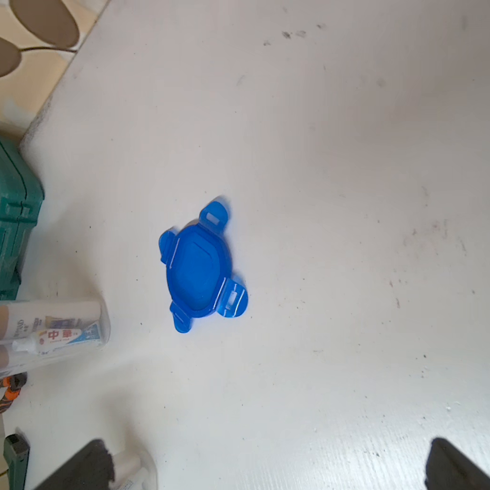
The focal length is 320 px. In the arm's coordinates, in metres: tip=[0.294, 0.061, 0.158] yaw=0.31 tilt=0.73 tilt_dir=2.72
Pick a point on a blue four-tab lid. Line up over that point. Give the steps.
Blue four-tab lid: pixel (203, 286)
Where the gripper would land: (385, 355)
Error right in the picture ≈ -0.165 m
Error up in the picture ≈ 0.041 m
Picture right, in the arm's axes = (cos(yaw), sin(yaw)) = (cos(0.31), sin(0.31)) = (0.952, 0.305)
Picture up, in the arm's axes = (-sin(yaw), cos(yaw)) = (-0.305, 0.952)
Move = error right * picture right + error up * picture up = -0.165 * (0.952, 0.305) + 0.041 * (-0.305, 0.952) = (-0.170, -0.011) m
New position = tip + move = (0.294, 0.061) + (-0.170, -0.011) = (0.124, 0.050) m
Distance to move = sqrt((-0.170)^2 + (-0.011)^2) = 0.170 m
Lined up already (within 0.02 m)? 0.170 >= 0.02, so no
